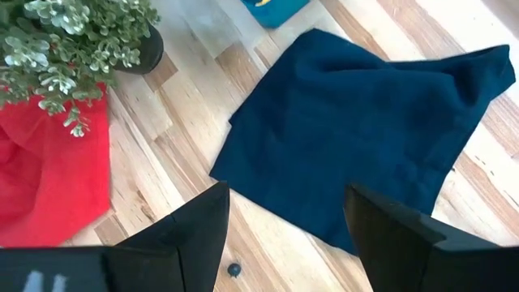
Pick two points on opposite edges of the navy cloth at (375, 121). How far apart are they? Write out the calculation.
True size ≈ 20.5 cm
Endpoints: (278, 60), (450, 168)
Apparent size = √((450 − 278)² + (168 − 60)²) = 203 px
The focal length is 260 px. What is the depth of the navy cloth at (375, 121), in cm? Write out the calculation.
Depth = focal length × true size / apparent size = 260 × 20.5 / 203 = 26.3 cm
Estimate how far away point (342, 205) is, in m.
0.281
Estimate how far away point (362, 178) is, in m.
0.276
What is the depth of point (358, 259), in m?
0.280
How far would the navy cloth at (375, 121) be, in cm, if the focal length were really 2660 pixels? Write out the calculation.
Depth = focal length × true size / apparent size = 2660 × 20.5 / 203 = 268.6 cm
